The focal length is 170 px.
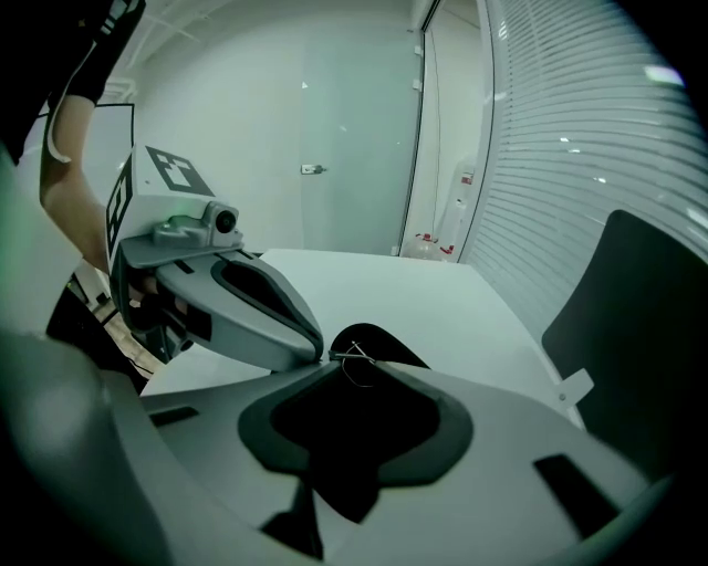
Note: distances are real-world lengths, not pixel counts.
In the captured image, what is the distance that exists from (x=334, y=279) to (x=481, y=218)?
45.7 centimetres

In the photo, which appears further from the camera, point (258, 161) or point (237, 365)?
point (258, 161)

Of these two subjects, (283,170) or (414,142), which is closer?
(414,142)

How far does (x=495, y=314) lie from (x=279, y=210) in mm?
1620

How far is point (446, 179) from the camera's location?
127.5cm

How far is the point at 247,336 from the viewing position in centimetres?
7.4

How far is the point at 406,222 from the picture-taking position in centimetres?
130.2

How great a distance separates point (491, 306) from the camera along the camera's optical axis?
0.309m

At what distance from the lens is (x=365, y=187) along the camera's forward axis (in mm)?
1194

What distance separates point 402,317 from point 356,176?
123.8cm

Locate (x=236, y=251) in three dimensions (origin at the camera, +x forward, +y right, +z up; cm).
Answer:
(13.8, -11.2, 2.9)

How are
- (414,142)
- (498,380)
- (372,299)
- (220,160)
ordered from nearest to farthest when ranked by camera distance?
1. (498,380)
2. (372,299)
3. (414,142)
4. (220,160)

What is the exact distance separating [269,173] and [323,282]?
1424 mm

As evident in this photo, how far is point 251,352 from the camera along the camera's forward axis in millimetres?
78

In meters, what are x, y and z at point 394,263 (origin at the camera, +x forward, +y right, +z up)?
(0.442, 0.108, 0.049)

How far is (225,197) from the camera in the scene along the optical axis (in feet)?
4.391

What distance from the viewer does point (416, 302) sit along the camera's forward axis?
0.314m

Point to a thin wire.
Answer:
[354,357]
